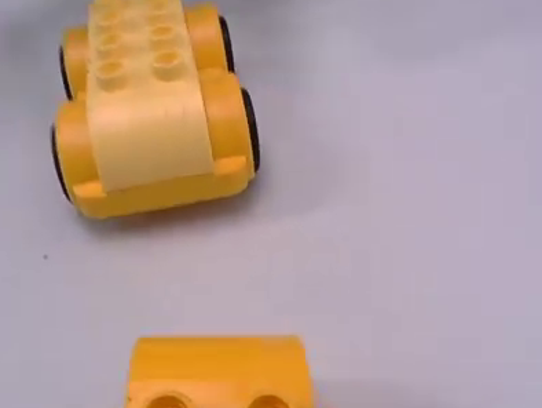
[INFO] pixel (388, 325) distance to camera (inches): 5.5
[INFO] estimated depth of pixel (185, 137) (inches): 5.8
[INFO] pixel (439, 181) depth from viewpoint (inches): 6.9
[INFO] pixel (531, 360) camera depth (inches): 5.2
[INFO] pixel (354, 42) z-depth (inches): 9.3
